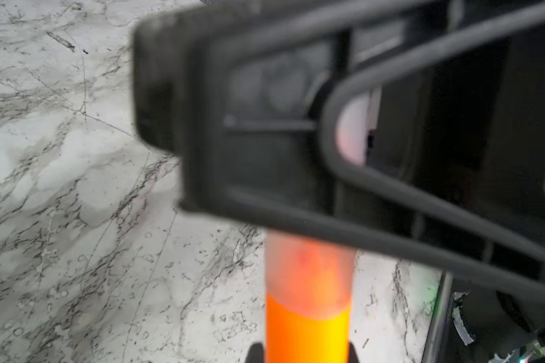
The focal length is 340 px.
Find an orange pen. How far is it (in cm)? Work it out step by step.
Pixel: (306, 357)
Edge pixels: (264, 349), (349, 349)
Apparent size = 349 - 264 = 85 px
Actual size ≈ 1.5 cm
Depth = focal length · actual size / apparent size = 340 · 1.5 / 85 = 6.0 cm
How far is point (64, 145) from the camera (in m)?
0.34
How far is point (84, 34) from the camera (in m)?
0.46
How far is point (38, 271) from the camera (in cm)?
26.1
